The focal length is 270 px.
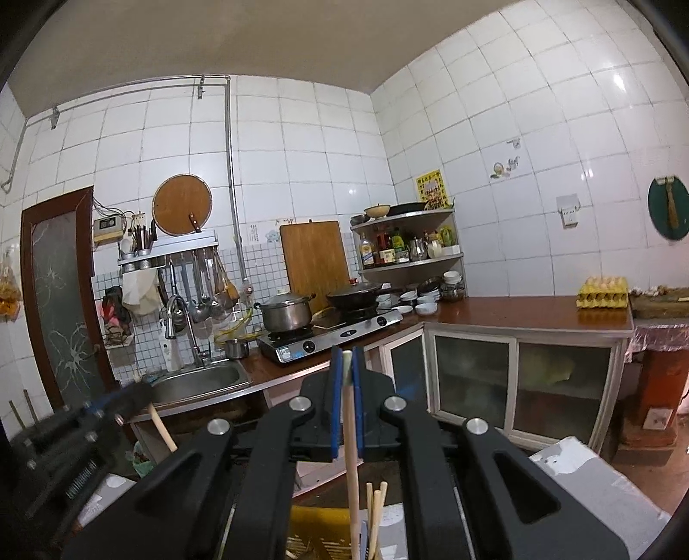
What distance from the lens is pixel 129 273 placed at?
1.00m

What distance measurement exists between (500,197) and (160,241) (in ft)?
6.64

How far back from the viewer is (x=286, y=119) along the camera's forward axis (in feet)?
5.41

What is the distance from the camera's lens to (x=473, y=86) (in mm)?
1293

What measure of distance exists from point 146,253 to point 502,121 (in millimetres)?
2214

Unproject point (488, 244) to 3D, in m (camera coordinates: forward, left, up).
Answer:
(1.566, -0.946, 0.259)

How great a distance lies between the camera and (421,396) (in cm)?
142.7

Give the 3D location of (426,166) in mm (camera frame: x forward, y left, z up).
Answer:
(1840, -623, 897)

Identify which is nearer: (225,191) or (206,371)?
(206,371)

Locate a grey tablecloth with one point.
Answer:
(602, 487)

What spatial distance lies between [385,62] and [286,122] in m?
1.01

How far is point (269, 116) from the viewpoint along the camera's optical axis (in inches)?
62.27

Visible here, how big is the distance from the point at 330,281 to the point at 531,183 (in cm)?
144.6

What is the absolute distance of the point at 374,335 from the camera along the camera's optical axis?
1327mm

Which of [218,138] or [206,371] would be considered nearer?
[206,371]

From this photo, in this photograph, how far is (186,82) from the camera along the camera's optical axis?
1217mm

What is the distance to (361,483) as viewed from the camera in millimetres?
1072

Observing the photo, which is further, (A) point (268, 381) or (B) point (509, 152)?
(B) point (509, 152)
